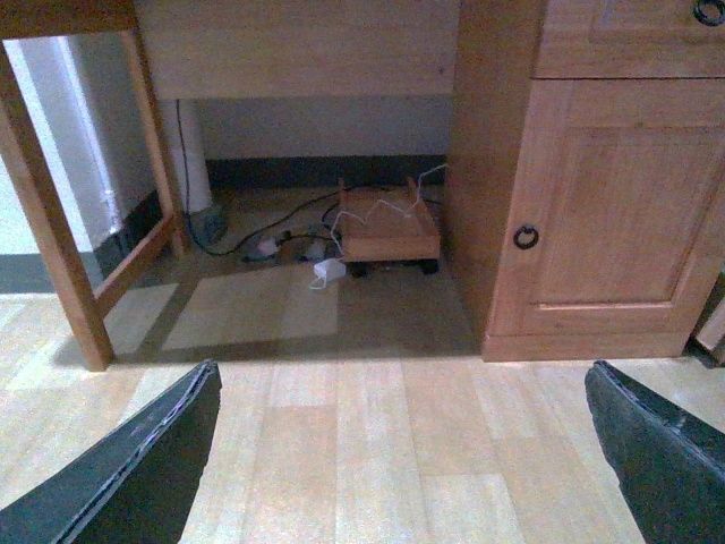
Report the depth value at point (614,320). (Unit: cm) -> Maybe 86.7 centimeters.
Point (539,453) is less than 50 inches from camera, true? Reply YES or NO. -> YES
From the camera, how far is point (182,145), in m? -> It's 1.199 meters away.
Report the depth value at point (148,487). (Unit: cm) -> Close to 7.3 centimeters.
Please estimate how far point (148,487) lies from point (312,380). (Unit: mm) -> It's about 825 millimeters.
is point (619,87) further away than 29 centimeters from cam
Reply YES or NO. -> YES
